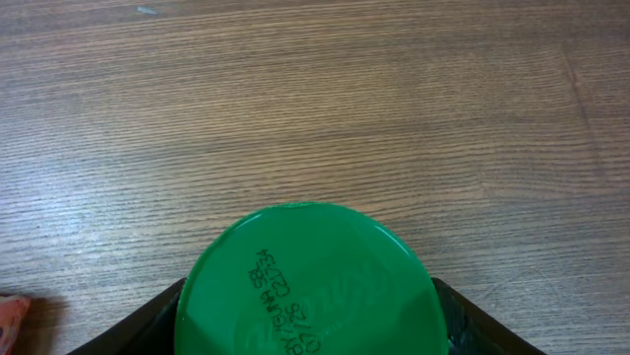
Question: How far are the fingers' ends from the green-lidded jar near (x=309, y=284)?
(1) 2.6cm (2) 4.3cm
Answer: (1) 2.6cm

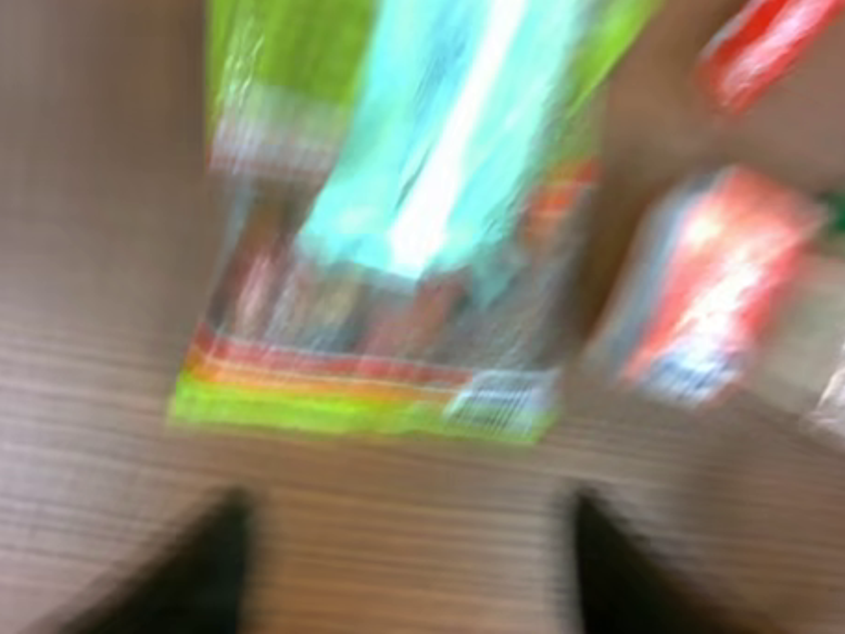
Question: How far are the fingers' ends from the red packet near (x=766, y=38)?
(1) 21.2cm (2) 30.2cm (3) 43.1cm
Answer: (1) 21.2cm

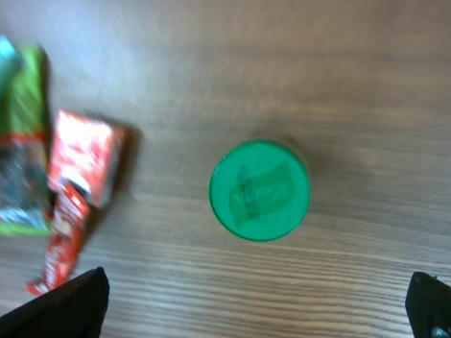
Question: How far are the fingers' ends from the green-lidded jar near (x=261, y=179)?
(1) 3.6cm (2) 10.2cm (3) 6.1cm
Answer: (2) 10.2cm

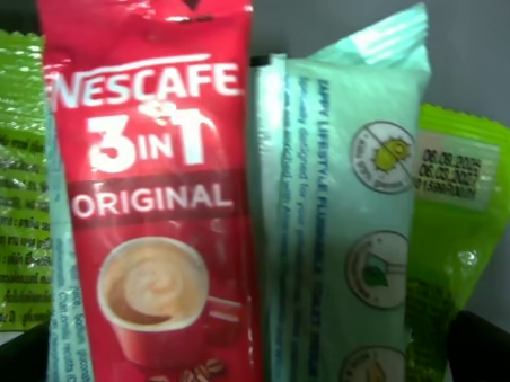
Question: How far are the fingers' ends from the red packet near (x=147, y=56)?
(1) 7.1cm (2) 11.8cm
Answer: (1) 7.1cm

